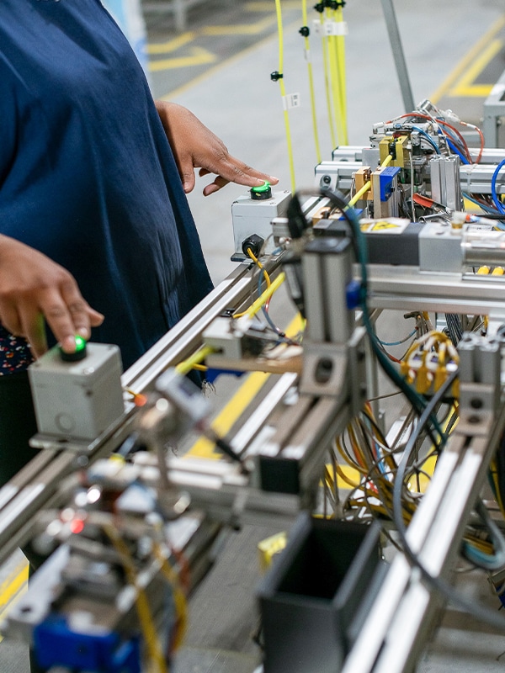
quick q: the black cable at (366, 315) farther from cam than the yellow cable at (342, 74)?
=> No.
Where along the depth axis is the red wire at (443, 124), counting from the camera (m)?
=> About 1.96 m from the camera.
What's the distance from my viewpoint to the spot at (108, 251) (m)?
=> Roughly 1.69 m from the viewpoint.
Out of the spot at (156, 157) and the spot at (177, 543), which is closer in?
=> The spot at (177, 543), by the look of it.
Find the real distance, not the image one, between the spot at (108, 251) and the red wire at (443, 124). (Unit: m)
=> About 0.55 m.
